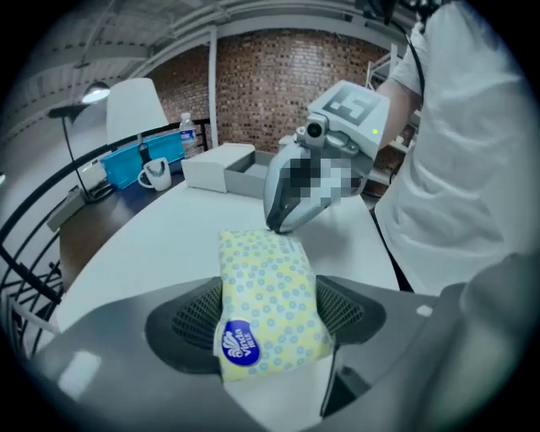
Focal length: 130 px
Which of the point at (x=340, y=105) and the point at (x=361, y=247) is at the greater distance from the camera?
The point at (x=361, y=247)
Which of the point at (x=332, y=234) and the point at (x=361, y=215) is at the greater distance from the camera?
The point at (x=361, y=215)
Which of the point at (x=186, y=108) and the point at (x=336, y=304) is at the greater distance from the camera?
The point at (x=186, y=108)
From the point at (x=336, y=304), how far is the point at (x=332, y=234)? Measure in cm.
21.7 cm
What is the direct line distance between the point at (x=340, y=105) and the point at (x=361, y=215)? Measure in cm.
29.3 cm
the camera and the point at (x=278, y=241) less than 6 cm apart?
No
